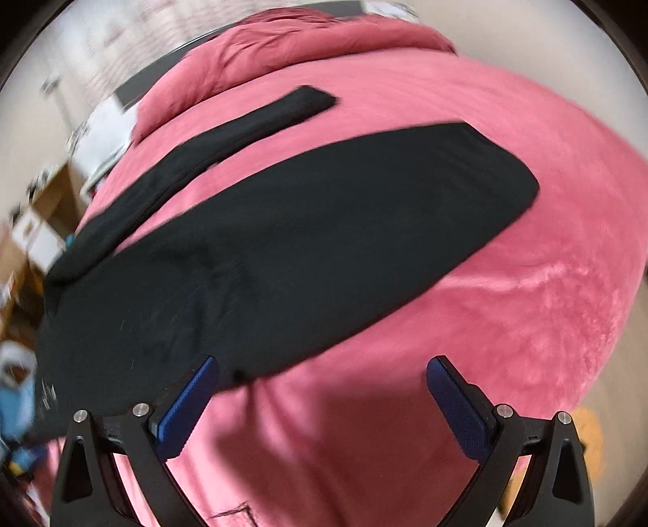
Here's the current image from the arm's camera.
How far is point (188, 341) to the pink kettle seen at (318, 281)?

I can't answer that: there isn't a pink kettle in the photo.

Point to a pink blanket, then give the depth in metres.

(527, 324), 0.117 m

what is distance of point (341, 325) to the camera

It's about 0.146 m away.

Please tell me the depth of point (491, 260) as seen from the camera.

Maybe 0.143 m.

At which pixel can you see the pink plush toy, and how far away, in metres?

I don't see the pink plush toy anywhere in the frame.

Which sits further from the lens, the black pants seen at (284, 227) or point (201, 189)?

I think point (201, 189).

